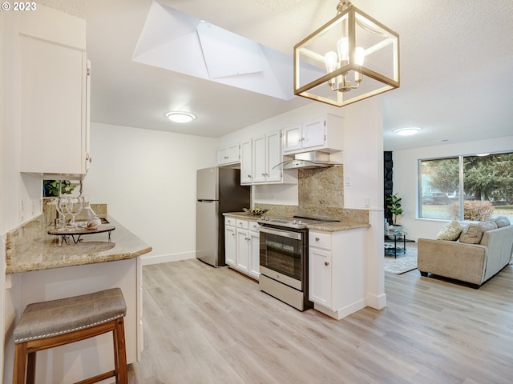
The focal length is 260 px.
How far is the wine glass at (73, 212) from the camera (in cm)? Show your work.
Opposite edges: (75, 196), (73, 227)
True size: about 25.2 cm
Size in pixels = sqrt((75 - 73)^2 + (227 - 196)^2) = 31 px
Distance = focal length * true size / size in pixels = 260 * 25.2 / 31 = 211.4 cm
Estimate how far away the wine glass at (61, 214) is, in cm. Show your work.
Opposite edges: (61, 195), (61, 229)
True size: about 28.6 cm
Size in pixels = 229 - 195 = 34 px
Distance = focal length * true size / size in pixels = 260 * 28.6 / 34 = 218.7 cm
